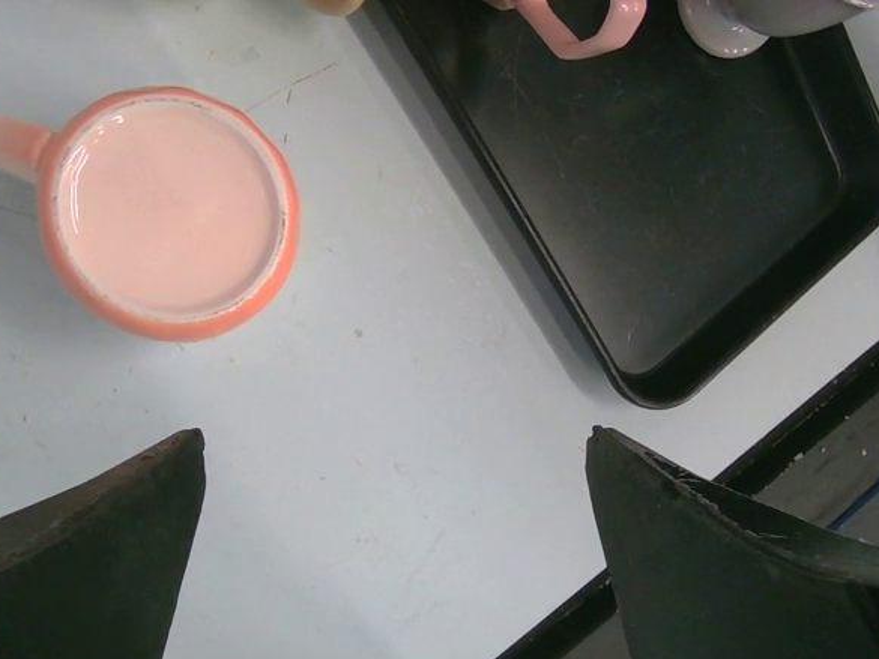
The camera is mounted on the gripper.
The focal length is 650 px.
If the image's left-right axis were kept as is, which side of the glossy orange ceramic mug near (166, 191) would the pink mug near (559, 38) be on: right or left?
right
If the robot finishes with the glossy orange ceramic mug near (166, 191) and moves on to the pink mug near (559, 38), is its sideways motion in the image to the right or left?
right
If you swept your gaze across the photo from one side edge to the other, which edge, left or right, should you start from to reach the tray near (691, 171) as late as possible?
left
